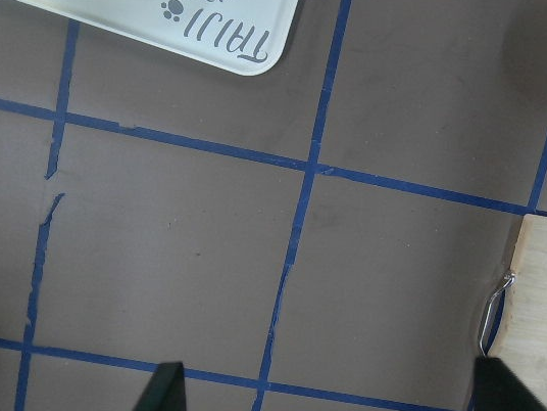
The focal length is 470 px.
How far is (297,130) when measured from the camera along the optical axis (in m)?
0.467

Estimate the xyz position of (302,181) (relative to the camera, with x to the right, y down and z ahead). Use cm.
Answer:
(3.0, -2.4, 47.7)

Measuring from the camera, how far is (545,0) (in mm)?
451

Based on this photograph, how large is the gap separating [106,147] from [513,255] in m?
0.434

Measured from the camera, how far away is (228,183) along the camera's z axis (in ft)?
1.556

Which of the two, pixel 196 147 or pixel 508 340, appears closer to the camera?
pixel 196 147

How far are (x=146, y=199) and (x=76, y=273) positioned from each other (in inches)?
4.08

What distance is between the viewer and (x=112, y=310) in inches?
19.41

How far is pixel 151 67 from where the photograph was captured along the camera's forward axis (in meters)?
0.452

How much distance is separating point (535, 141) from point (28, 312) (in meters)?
0.548

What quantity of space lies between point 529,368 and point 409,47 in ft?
1.211

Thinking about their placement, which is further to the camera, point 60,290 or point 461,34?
point 60,290

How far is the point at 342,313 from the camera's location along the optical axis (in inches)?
19.81

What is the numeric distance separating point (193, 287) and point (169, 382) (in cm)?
36.6

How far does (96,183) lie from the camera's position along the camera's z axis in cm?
46.7

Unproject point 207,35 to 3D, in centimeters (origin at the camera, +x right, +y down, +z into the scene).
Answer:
(-6.2, -16.1, 44.7)

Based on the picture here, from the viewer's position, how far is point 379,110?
466mm

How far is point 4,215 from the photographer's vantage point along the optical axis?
46.8 cm

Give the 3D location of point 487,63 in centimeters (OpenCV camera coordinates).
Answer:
(21.4, -14.2, 46.1)

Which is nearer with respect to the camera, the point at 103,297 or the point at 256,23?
the point at 256,23

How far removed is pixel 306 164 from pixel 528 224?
0.242 m
